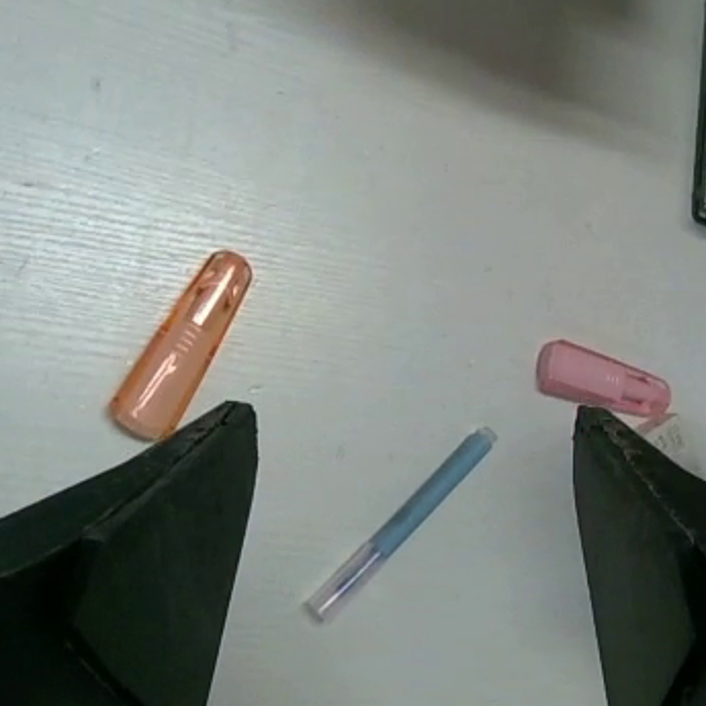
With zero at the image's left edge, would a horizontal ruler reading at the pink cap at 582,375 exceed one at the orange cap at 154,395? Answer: yes
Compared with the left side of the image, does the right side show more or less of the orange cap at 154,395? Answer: less
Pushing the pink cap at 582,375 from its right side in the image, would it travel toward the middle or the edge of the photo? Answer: the middle
